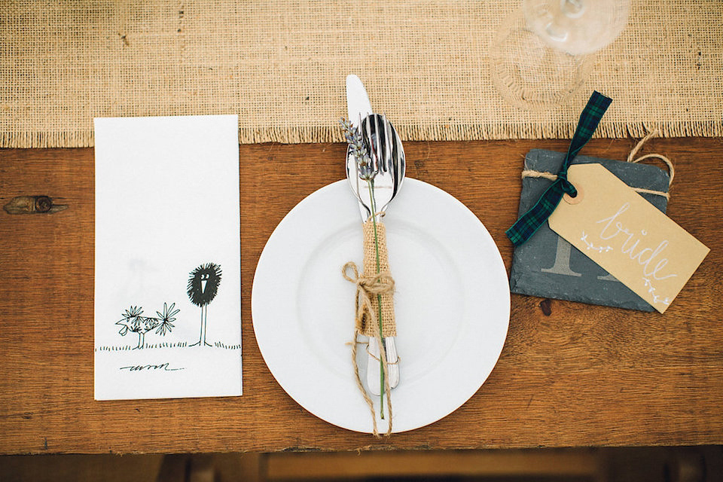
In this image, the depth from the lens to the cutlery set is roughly 36 cm.
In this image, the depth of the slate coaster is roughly 38 cm.
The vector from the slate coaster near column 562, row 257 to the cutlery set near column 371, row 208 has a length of 15 cm.
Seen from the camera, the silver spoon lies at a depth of 36 cm.
